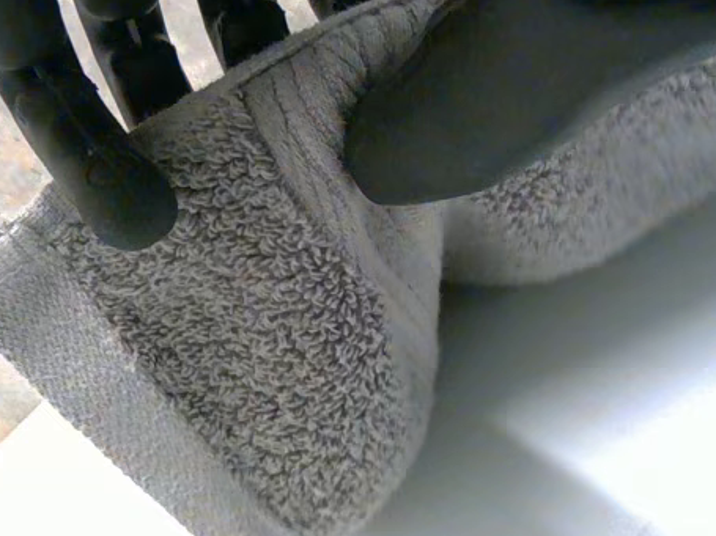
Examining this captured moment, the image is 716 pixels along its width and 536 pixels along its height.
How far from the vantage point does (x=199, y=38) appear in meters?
0.62

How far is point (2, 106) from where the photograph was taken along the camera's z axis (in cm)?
54.2

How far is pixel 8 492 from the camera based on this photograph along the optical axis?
49.8cm

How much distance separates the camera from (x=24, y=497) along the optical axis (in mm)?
476

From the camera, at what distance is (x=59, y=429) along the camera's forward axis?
530mm

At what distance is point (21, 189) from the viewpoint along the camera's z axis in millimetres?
562
